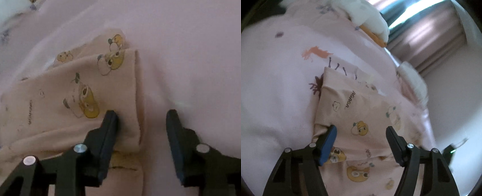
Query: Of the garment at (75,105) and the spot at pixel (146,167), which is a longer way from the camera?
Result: the garment at (75,105)
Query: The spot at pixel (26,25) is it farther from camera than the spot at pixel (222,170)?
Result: yes
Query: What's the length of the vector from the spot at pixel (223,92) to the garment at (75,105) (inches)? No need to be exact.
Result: roughly 5 in
